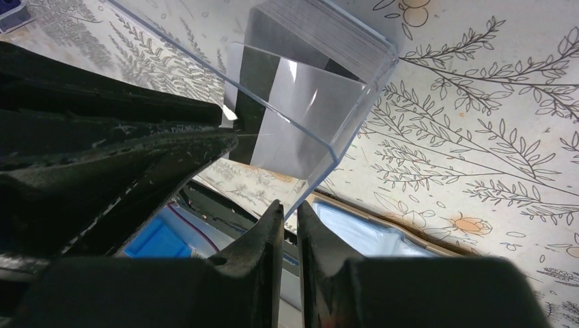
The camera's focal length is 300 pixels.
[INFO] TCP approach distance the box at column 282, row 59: 3 cm
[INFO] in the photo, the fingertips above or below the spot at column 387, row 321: above
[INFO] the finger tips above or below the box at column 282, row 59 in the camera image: below
